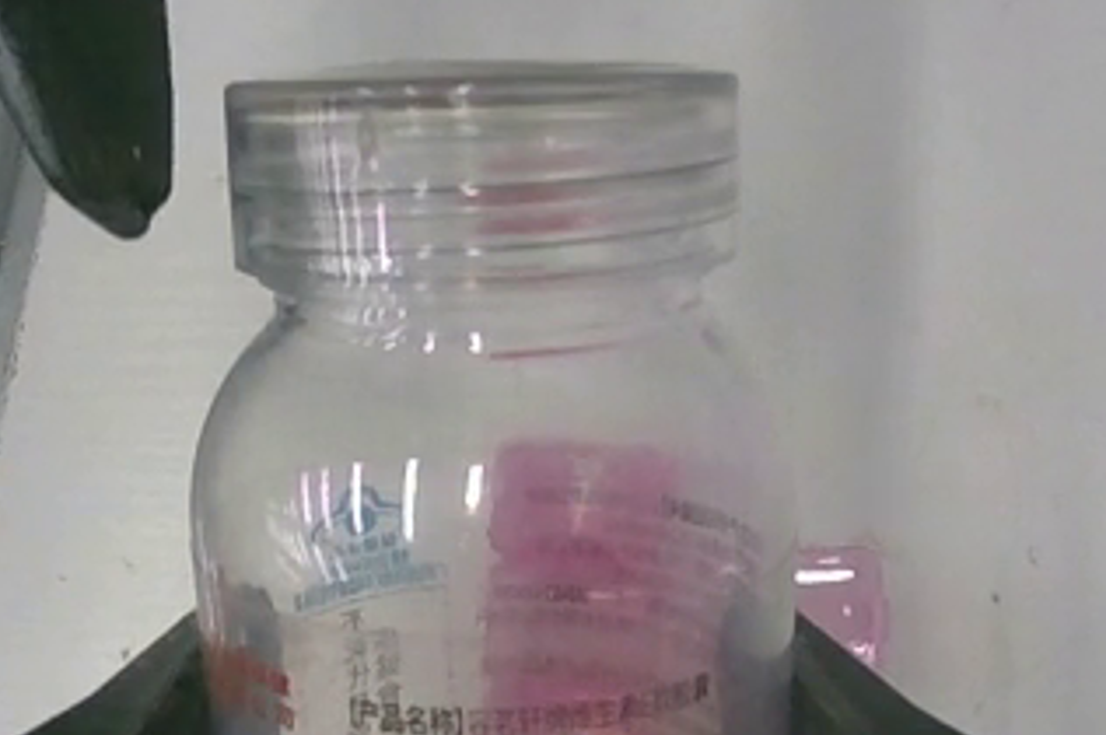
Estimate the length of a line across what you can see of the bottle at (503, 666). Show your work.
Actual size ≈ 4.6 cm
Opposite edges: (211, 685), (787, 649)
Size in the image = √((787 − 211)² + (685 − 649)²) = 577 px
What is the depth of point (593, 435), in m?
0.09
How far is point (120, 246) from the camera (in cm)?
33.0
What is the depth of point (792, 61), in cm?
32.9
